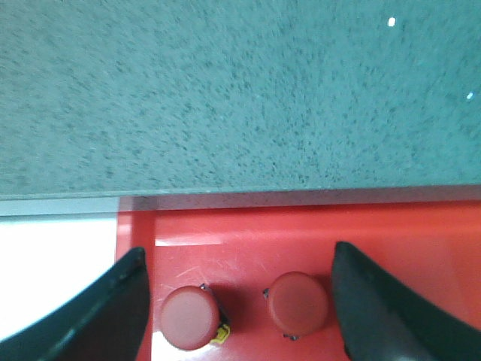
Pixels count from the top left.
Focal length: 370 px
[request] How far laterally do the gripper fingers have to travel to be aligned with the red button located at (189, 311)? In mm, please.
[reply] Left: 34 mm.
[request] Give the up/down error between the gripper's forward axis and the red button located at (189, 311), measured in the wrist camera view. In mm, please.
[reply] Down: 93 mm.
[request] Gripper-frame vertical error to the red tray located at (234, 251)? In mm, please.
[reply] Down: 105 mm.
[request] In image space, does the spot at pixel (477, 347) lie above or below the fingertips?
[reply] Below.
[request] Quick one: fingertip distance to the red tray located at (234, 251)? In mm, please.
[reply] Approximately 205 mm.
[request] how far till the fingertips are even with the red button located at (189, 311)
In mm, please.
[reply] Approximately 89 mm.
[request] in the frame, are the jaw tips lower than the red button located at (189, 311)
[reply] No.
